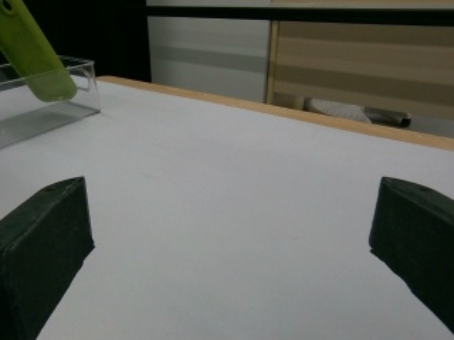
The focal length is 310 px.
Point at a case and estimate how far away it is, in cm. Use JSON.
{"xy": [30, 50], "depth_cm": 39.8}
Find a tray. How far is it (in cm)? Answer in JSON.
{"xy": [82, 85], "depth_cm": 42.9}
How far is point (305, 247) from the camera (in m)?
0.22
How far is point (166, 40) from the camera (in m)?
1.70
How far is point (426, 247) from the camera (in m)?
0.08
